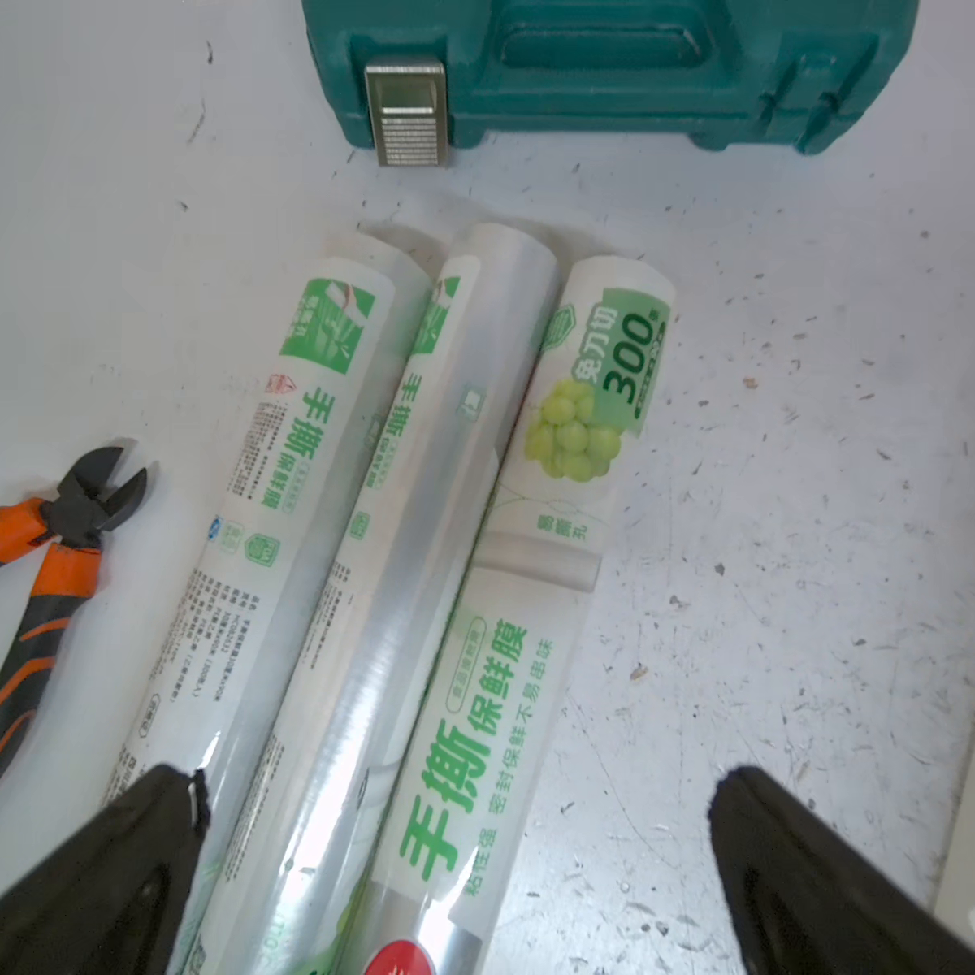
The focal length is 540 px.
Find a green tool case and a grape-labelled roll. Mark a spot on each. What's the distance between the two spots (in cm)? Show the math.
Green tool case: at (608, 75), depth ≈ 22.6 cm
Grape-labelled roll: at (530, 591), depth ≈ 18.7 cm
Offset across the image ≈ 19.7 cm
Depth offset = 22.6 − 18.7 = 3.9 cm
Distance = √(offset across the image² + depth offset²) = √(19.7² + 3.9²) = 20.1 cm
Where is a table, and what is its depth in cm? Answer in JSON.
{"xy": [819, 505], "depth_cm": 24.0}
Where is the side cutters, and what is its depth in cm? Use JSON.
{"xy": [74, 517], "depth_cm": 22.2}
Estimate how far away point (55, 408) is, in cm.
24.3
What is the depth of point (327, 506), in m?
0.195
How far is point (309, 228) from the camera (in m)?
0.256
